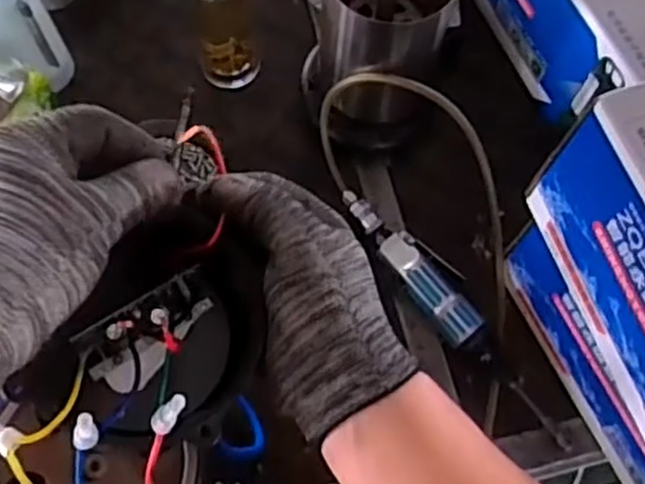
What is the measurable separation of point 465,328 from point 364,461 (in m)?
0.357

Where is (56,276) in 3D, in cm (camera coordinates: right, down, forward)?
(-11.1, 1.4, 31.3)

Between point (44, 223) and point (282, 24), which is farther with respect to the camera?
point (282, 24)

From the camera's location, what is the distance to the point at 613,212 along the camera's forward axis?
47.6 cm

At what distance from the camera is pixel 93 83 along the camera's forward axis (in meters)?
0.847

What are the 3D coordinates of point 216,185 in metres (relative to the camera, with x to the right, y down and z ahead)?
(-0.058, -0.031, 0.399)

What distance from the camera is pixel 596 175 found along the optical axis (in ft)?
1.583

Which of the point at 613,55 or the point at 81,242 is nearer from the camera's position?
the point at 81,242

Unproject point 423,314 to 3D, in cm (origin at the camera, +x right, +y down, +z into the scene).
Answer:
(10.0, 7.1, 74.5)

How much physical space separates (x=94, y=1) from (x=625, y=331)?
0.693 m

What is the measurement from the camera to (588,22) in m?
0.674

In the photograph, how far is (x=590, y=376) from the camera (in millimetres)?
674

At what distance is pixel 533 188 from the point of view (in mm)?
584

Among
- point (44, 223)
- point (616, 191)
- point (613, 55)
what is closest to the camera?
point (44, 223)

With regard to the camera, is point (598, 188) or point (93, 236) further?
point (598, 188)

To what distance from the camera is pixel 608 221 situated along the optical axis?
48.8 centimetres

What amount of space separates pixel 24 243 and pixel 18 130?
0.060 meters

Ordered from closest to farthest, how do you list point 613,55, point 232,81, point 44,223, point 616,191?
point 44,223 → point 616,191 → point 613,55 → point 232,81

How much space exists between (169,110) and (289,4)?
7.78 inches

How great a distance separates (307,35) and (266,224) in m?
0.528

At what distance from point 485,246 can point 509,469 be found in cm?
42.2

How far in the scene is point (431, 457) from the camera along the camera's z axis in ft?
1.215

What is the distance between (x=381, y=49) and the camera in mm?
680
